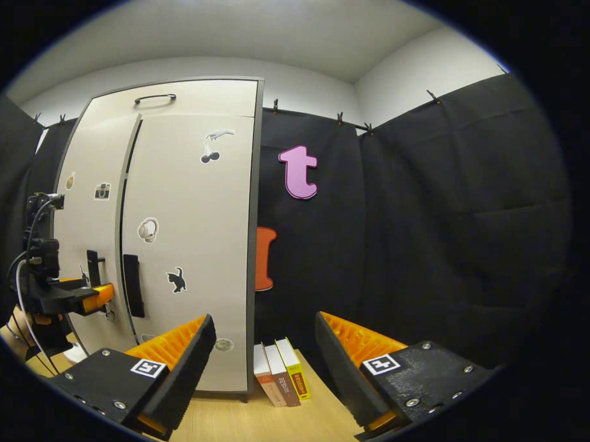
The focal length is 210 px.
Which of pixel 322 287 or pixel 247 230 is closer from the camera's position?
pixel 247 230

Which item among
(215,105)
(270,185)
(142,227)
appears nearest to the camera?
(142,227)

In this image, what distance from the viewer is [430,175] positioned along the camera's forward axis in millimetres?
715

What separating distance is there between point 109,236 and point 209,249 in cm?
22.5

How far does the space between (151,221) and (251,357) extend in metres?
0.418

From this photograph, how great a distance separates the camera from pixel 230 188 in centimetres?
38.4

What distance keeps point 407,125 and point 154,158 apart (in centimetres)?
105.4

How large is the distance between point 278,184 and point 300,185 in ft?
0.318

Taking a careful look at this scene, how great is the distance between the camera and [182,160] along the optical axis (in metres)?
0.354

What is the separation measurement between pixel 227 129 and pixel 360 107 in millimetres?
2007

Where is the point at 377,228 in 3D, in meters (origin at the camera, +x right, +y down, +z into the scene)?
(0.419, 0.041, 0.982)

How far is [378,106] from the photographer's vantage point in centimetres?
152.4

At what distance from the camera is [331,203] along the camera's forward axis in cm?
93.4

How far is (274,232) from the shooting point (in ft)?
2.643

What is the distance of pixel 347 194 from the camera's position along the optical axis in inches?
38.49

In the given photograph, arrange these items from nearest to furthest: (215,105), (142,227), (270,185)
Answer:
1. (142,227)
2. (215,105)
3. (270,185)

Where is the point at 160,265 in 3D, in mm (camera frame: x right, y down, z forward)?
(-255, 98, 324)

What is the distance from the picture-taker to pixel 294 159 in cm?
88.1

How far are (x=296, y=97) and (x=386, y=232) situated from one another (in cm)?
158.7

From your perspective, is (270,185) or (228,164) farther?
(270,185)

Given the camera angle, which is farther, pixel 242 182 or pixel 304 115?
pixel 304 115

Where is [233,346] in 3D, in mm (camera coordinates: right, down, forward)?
(-125, 323, 365)

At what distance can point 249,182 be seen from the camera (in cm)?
40.0
